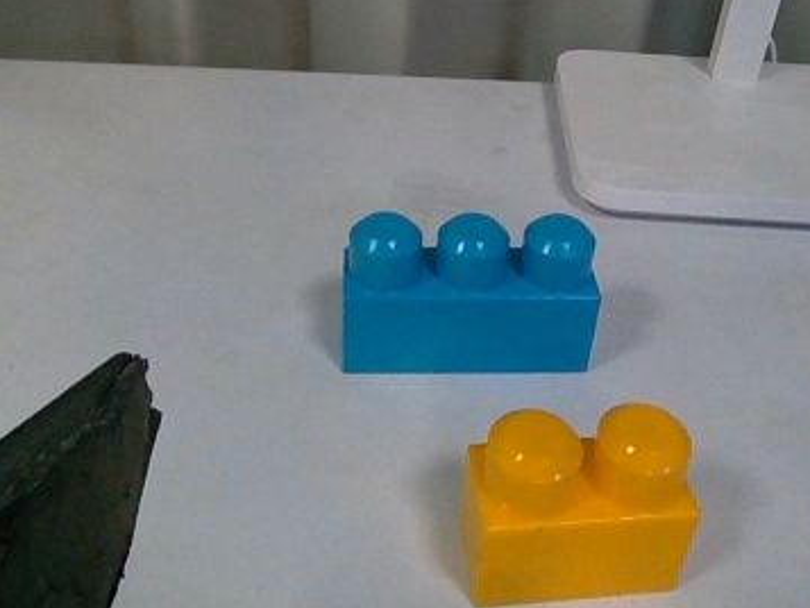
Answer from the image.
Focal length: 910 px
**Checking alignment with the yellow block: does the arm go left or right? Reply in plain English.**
With respect to the fingers, the yellow block is located on the right.

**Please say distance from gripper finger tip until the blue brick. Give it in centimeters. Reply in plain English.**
The separation between the fingertips and the blue brick measures 23.2 cm.

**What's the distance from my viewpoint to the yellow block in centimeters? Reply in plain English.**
Relative to the camera, the yellow block sits at a depth of 25.3 cm.

